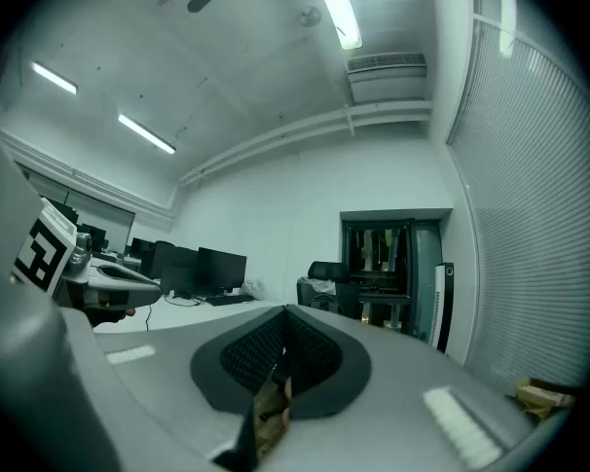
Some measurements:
**Pixel (336,211): less than 12 ft from camera?**
yes

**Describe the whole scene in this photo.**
This is a wide, fisheye view of a white-walled office, seen from just above a grey gripper with dark, textured jaws. Computer monitors stand on a white desk to the left, and an office chair sits near a dark-framed opening in the back wall. Strip lights hang from the ceiling, and blinds cover the right side.

**In this picture, how far from the camera is pixel (204,146)? Use feet. Tell me briefly.**
Estimated at 7.9 ft.

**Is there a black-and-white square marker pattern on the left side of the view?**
Yes, there is.

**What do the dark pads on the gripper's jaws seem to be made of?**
Black rubber or plastic

